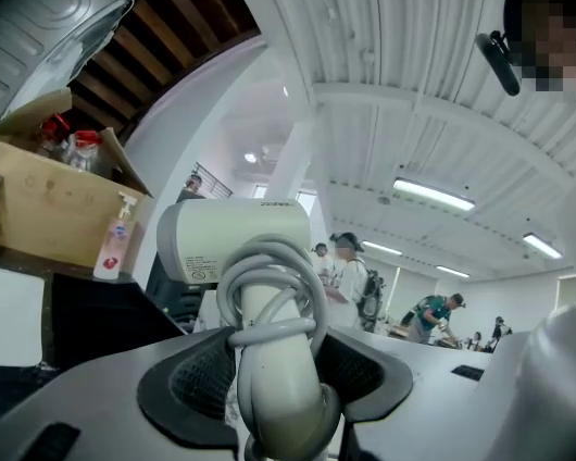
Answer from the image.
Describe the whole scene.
A wide, distorted view shows a bright indoor space with a white ceiling and long ceiling lights. An off-white hair dryer with a grey cord wound around it is in the foreground, with an open cardboard box and a pump bottle to the left. Several people are in the background, and some of them wear caps.

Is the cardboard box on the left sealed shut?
No, its flaps are open.

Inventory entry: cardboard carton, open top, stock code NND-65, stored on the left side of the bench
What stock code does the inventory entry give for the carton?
The carton's stock code is NND-65.

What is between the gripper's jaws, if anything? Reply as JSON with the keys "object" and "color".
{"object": "hair dryer with its cord wrapped around the handle", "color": "off-white"}

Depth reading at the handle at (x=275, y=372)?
6cm

